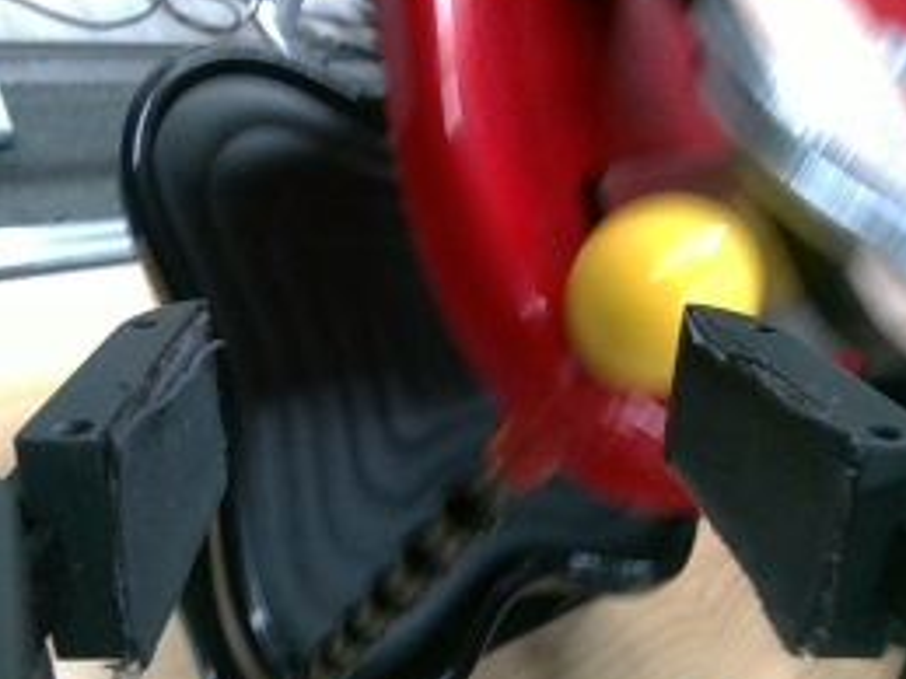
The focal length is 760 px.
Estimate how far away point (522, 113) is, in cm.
15.4
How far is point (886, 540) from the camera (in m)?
0.074
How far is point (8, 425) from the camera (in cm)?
43.1
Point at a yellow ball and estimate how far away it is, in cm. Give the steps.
Position in the image: (673, 278)
Endpoints: (576, 349), (764, 215)
Size in pixels = sqrt((764 - 576)^2 + (349 - 215)^2) = 231 px
Actual size: about 4.0 cm
Distance = focal length * actual size / size in pixels = 760 * 4.0 / 231 = 13.2 cm
